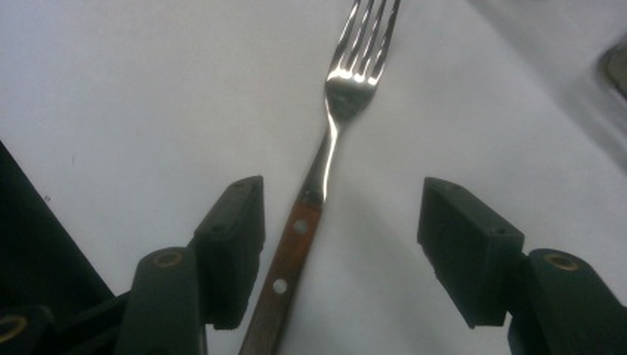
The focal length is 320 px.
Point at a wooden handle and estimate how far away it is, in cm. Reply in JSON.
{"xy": [268, 320], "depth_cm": 13.6}
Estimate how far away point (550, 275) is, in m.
0.06
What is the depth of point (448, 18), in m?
0.15
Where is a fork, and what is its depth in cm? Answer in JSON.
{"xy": [358, 62], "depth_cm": 15.3}
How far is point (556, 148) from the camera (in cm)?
14.6
